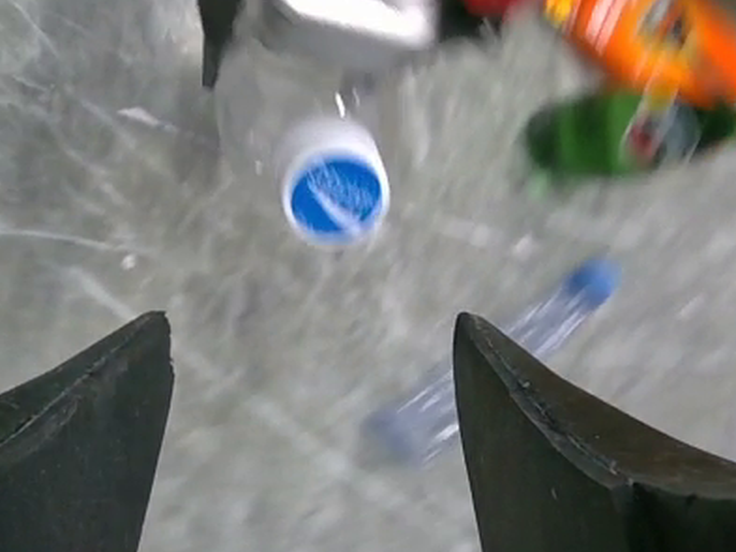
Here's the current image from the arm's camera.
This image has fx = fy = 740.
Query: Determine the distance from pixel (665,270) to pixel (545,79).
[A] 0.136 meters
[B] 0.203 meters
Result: [B] 0.203 meters
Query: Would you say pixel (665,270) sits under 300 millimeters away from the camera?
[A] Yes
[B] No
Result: [B] No
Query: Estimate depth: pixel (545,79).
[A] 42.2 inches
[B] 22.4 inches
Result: [B] 22.4 inches
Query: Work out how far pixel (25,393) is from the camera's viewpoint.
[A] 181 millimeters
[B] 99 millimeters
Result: [B] 99 millimeters
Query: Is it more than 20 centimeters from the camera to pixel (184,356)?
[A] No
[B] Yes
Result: [B] Yes
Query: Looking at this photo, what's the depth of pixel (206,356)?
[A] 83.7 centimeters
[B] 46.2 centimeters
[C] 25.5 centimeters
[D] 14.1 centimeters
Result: [B] 46.2 centimeters
